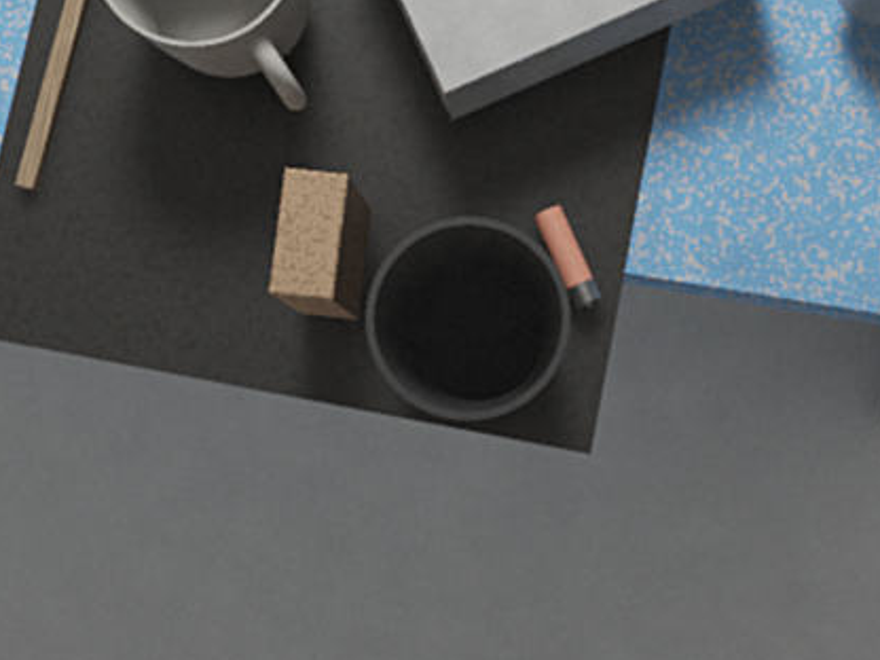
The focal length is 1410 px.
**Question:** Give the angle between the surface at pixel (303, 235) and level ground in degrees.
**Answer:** around 0 degrees

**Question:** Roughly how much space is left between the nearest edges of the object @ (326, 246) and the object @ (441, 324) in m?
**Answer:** around 0.017 metres

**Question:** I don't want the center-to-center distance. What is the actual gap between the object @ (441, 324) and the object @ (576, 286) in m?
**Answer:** around 0.013 metres

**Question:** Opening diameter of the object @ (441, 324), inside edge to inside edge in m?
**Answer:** around 0.081 metres

